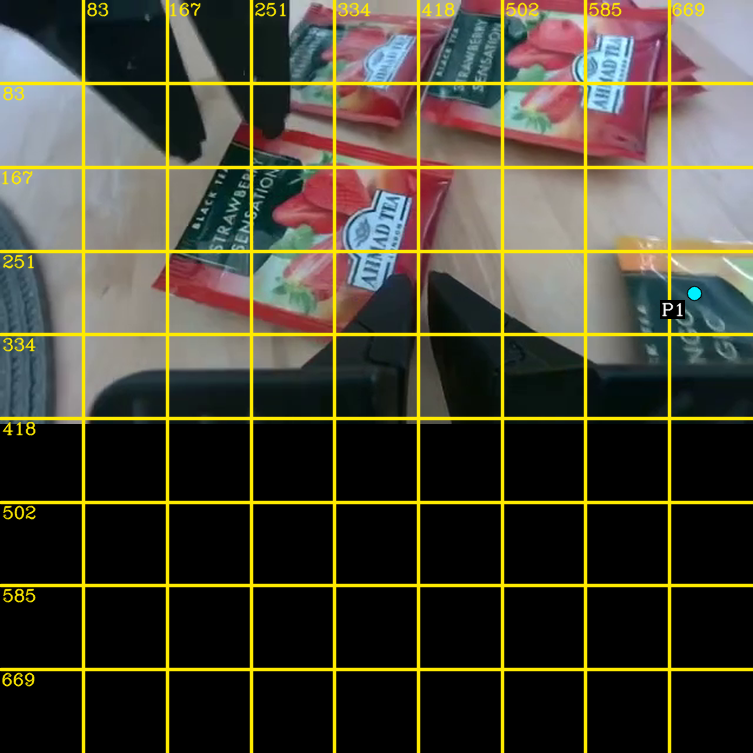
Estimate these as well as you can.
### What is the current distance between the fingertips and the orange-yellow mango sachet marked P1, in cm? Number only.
7.0

